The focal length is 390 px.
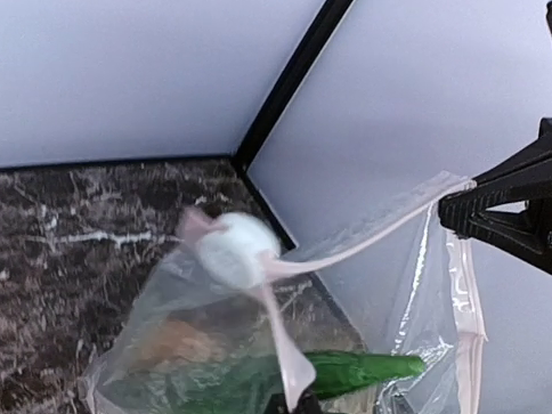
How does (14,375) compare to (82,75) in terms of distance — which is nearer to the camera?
(14,375)

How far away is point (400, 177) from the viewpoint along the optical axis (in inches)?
23.42

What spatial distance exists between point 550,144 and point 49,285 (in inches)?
19.82

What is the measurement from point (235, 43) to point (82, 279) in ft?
1.397

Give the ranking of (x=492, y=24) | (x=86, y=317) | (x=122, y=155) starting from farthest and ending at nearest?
(x=122, y=155), (x=492, y=24), (x=86, y=317)

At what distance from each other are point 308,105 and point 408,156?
22.4 cm

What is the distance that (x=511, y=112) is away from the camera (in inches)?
18.00

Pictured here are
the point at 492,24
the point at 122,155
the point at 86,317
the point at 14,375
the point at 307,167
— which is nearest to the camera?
the point at 14,375

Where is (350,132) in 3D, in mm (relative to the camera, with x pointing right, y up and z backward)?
(127, 126, -651)

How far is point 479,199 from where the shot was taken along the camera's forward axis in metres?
0.176

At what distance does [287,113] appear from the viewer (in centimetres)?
74.4

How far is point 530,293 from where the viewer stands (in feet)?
1.501

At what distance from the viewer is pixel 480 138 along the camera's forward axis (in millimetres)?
495

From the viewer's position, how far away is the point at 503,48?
0.450 meters

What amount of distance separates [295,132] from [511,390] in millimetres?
592

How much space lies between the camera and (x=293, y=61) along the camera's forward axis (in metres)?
0.689

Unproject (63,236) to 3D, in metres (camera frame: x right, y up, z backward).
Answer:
(-0.284, -0.040, -0.470)

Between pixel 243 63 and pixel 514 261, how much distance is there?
0.534m

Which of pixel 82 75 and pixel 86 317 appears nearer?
pixel 86 317

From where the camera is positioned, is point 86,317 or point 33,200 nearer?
point 86,317

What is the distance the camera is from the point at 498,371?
1.621ft

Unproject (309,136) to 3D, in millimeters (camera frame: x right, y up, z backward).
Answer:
(62, 130, -715)

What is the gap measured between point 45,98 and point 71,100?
1.64 inches
